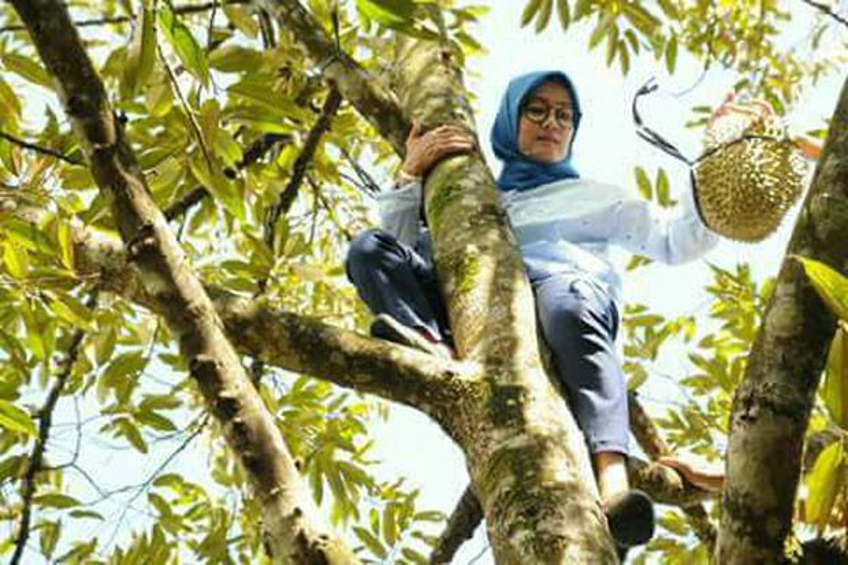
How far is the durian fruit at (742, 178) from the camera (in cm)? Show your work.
Opposite edges: (749, 100), (749, 242)
Real size: about 28.6 cm
Apparent size = 242 - 100 = 142 px
Focal length: about 2360 px
Depth = focal length * real size / apparent size = 2360 * 28.6 / 142 = 475.3 cm
